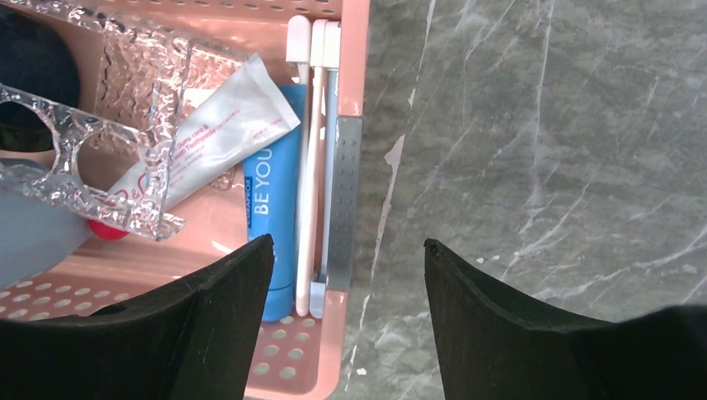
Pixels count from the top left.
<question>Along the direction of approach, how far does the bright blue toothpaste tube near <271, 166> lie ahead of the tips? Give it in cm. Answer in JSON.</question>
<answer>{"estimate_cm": 7.4}</answer>
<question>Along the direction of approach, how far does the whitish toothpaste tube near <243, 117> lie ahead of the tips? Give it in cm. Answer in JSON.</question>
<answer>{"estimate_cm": 8.7}</answer>
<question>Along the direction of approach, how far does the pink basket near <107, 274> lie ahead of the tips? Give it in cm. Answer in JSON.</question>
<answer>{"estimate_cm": 5.0}</answer>
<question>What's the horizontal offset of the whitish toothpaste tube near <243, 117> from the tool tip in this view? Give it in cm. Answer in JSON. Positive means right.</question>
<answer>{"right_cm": -6.1}</answer>
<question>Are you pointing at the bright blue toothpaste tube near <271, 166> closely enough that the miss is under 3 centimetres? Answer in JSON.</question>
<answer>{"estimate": false}</answer>
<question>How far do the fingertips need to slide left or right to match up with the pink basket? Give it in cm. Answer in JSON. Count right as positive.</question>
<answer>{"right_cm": -18.9}</answer>
